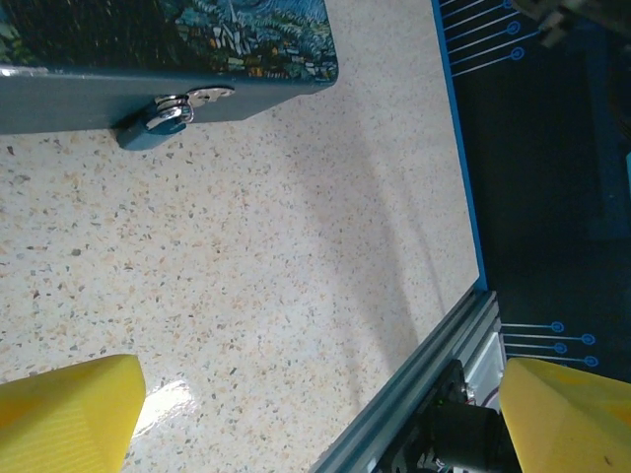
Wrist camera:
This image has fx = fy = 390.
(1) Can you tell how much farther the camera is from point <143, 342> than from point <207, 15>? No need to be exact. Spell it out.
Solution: four centimetres
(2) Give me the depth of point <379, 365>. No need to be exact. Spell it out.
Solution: thirty-six centimetres
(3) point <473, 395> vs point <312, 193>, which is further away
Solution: point <473, 395>
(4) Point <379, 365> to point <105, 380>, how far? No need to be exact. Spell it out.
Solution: thirty-one centimetres
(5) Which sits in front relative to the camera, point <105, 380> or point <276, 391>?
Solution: point <105, 380>
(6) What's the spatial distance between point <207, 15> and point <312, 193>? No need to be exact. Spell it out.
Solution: seventeen centimetres
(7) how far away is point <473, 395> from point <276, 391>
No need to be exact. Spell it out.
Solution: thirty-nine centimetres
